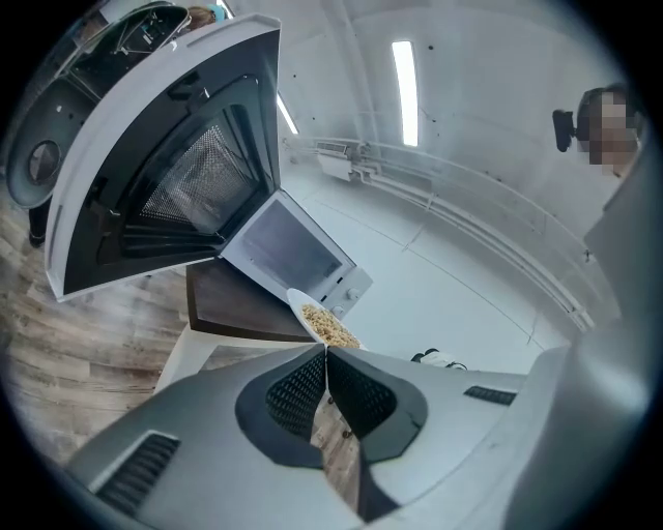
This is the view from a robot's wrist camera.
Question: Where along the depth axis is the spot at pixel (238, 324), counting from the camera? Use feet. Leave out the unit.
Answer: 0.8

Question: Would you say the spot at pixel (443, 336) or the spot at pixel (375, 226) is farther from the camera?
Answer: spot at pixel (375, 226)

Question: Where along the depth axis is the spot at pixel (423, 239), counting from the camera? Use feet. Leave out the unit.
Answer: 7.7

Question: closer to camera: the spot at pixel (247, 365) or the spot at pixel (368, 302)?
Answer: spot at pixel (247, 365)

Question: If I'm looking through this camera, how far away is the spot at pixel (266, 144)? Use feet. Leave out the unit.
Answer: 0.6

